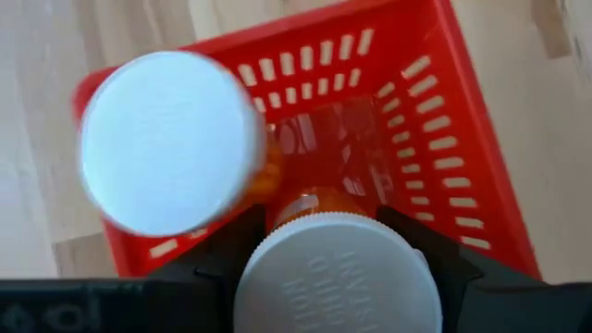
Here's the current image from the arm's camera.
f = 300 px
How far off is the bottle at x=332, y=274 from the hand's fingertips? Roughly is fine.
47 millimeters
